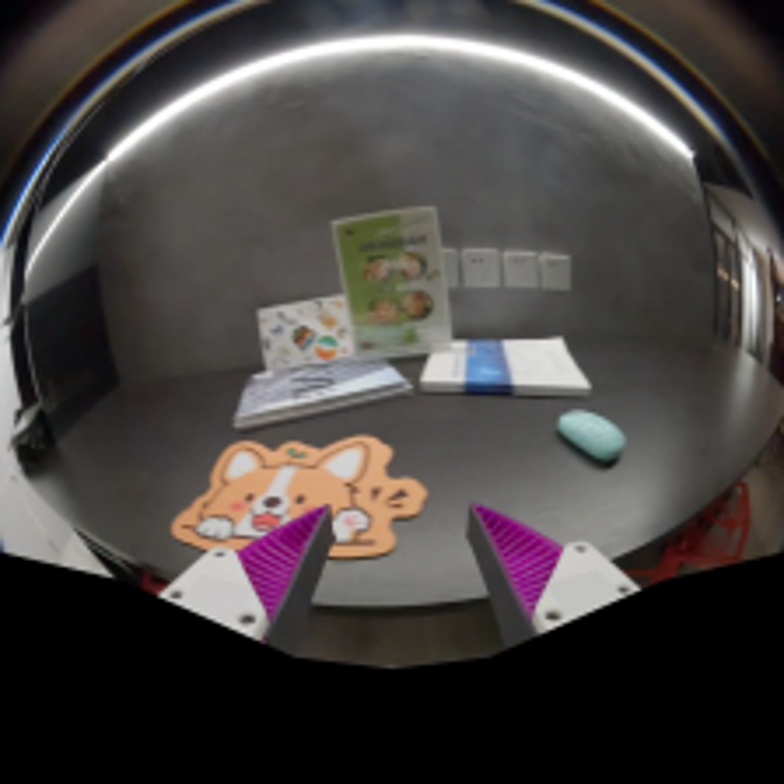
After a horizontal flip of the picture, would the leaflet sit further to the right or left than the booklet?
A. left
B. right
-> B. right
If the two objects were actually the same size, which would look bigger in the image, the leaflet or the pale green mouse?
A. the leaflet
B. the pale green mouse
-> B. the pale green mouse
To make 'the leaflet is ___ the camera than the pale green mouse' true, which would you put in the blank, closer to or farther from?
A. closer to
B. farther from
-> B. farther from
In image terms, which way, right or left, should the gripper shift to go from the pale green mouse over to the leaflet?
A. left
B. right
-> A. left
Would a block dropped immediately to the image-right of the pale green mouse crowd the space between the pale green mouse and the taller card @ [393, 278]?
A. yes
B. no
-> B. no
